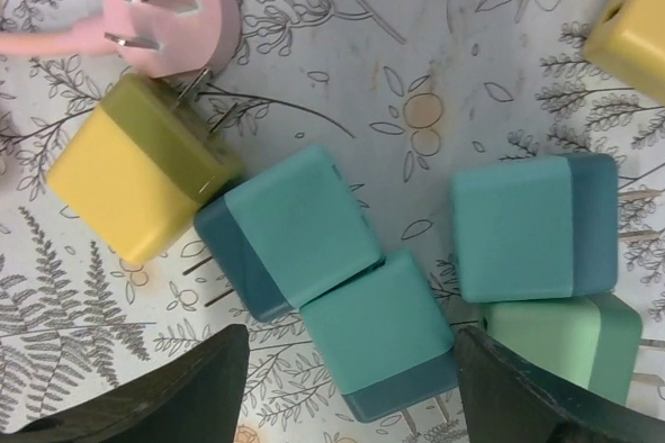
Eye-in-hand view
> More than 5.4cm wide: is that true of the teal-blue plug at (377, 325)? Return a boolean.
False
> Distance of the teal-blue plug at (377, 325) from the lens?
The camera is 15.1cm from the teal-blue plug at (377, 325).
